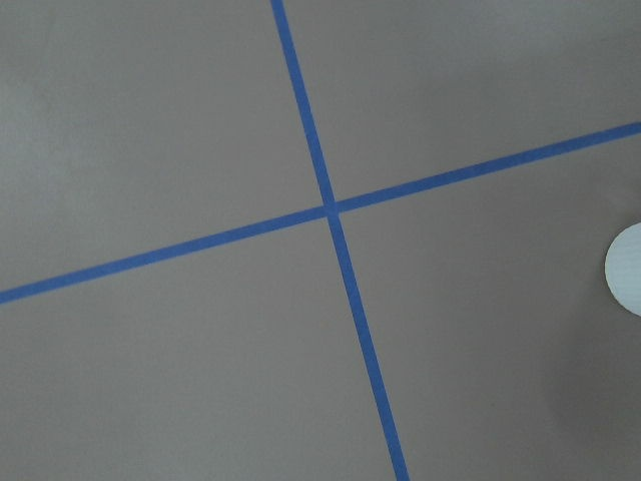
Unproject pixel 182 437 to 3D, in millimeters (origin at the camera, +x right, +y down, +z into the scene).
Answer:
(-111, 156, 375)

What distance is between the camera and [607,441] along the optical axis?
1.202 ft

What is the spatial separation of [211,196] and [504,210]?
0.242m

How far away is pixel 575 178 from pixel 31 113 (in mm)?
463

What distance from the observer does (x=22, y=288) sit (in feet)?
1.273

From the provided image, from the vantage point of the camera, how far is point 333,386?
14.76 inches

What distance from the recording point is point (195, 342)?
1.248 feet

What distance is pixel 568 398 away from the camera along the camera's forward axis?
37.0 centimetres

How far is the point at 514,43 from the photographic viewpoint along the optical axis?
0.394 metres

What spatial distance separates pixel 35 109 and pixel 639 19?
0.523m

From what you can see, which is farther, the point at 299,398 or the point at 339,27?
the point at 339,27

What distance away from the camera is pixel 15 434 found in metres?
0.378

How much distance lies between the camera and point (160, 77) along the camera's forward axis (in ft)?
1.312

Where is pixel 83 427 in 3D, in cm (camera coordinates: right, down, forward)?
(-19.3, 14.9, 37.7)

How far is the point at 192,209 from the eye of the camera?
390 millimetres

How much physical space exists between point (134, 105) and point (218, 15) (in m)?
0.107

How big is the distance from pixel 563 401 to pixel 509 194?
171 mm

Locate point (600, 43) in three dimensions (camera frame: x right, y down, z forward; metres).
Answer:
(0.236, -0.169, 0.392)

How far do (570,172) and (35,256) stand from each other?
17.74 inches
